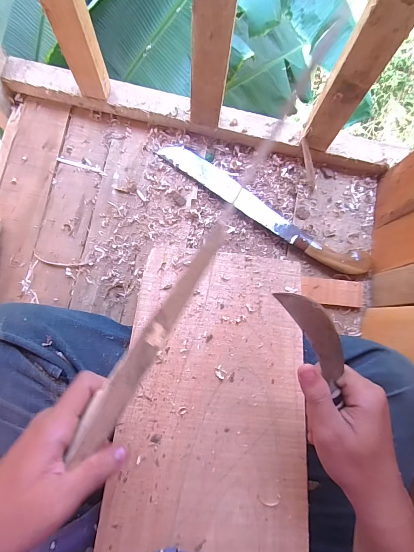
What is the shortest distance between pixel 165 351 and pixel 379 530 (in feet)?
0.775

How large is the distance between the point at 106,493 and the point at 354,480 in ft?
0.737

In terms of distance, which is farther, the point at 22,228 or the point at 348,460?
the point at 22,228

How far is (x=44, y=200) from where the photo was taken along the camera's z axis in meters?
0.568

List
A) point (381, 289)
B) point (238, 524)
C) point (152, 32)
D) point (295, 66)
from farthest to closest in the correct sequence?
1. point (295, 66)
2. point (152, 32)
3. point (381, 289)
4. point (238, 524)

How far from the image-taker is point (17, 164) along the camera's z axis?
0.567 meters

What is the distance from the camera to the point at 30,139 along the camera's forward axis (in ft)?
1.878

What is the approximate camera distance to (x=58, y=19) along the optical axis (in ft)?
1.346

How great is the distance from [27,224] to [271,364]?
18.97 inches

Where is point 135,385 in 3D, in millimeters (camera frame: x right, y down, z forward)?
(-50, 76, 218)

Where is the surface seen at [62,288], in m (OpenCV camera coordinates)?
(-0.253, 0.021, 0.549)

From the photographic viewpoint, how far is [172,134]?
58.8 centimetres

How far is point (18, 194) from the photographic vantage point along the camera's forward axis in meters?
0.565

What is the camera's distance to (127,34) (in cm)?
106.1

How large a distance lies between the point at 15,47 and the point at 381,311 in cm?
147.4

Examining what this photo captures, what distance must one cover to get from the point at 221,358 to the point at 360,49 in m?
0.409

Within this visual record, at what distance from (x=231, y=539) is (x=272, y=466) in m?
0.075

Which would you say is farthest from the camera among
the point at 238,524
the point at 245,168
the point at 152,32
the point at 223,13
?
the point at 152,32

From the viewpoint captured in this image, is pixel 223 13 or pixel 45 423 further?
pixel 223 13

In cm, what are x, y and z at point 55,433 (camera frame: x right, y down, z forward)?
(-11.0, 11.5, 22.8)

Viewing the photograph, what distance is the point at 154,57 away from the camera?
1.121m

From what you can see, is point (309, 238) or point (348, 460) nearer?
point (348, 460)

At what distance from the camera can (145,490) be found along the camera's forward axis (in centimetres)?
30.6
